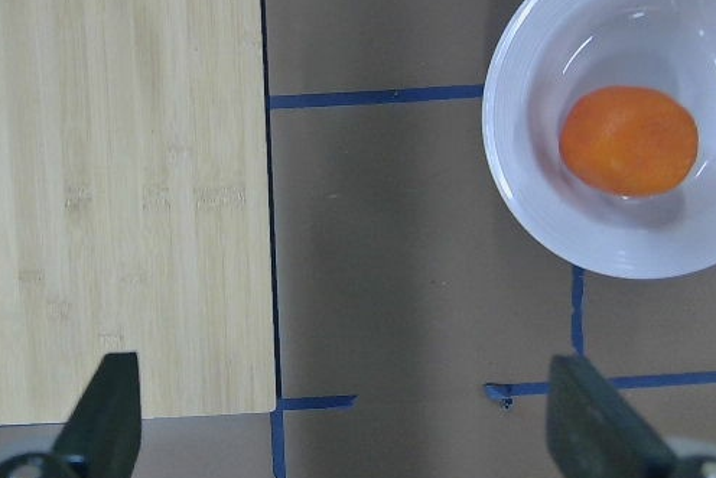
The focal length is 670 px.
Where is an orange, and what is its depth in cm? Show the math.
Position in the image: (628, 142)
Edges: (629, 87), (629, 195)
Size in pixels = 195 − 87 = 108 px
Physical size ≈ 7.6 cm
Distance from the camera = focal length × physical size ÷ size in pixels = 670 × 7.6 ÷ 108 = 47.1 cm
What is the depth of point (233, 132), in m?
0.494
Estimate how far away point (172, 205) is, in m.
0.498
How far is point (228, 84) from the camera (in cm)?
48.9
